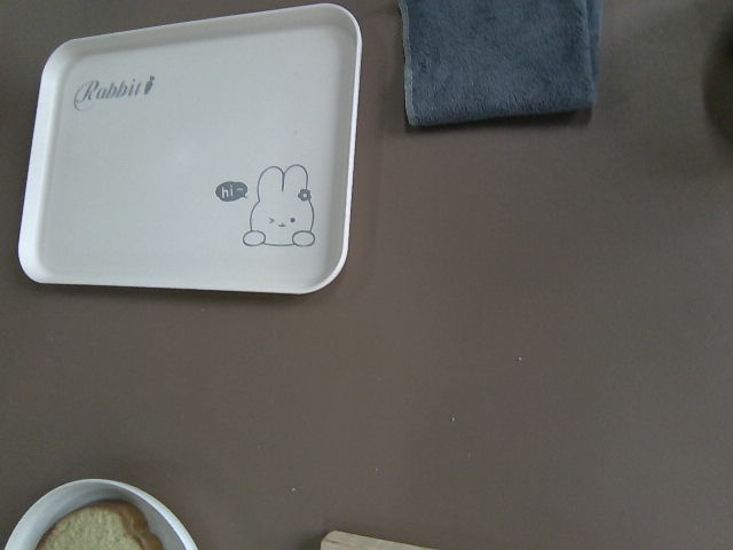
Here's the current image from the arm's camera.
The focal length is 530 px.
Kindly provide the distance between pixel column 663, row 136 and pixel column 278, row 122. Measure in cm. About 26.6 cm.
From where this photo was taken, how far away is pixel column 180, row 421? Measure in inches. About 16.1 in.
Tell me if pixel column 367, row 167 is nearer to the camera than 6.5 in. No.
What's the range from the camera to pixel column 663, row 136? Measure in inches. About 12.8 in.
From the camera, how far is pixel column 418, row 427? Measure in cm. About 35.1 cm.
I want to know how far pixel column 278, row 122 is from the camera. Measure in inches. About 16.1 in.
